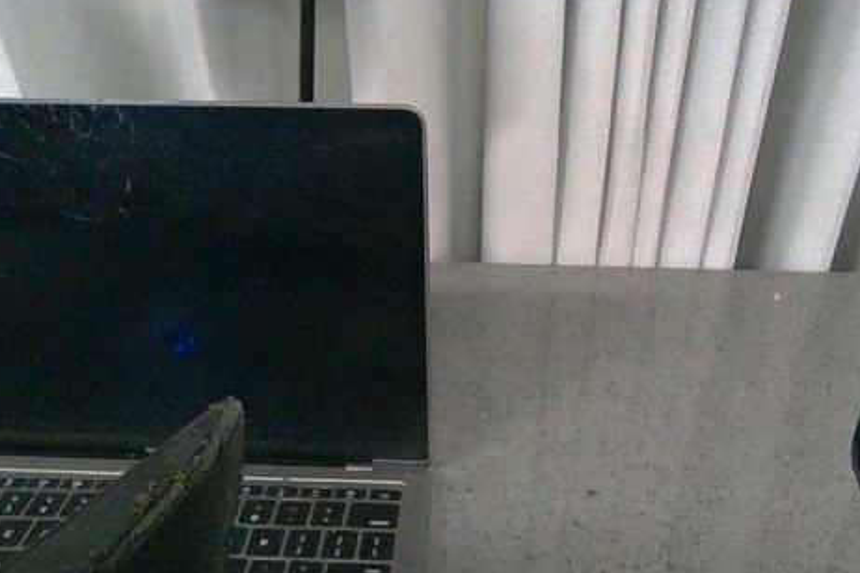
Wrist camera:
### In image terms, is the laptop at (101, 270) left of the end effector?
Yes

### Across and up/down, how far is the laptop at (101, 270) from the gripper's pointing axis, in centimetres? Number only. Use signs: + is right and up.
(-19.7, -12.1)

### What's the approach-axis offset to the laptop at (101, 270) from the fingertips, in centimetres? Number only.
23.9

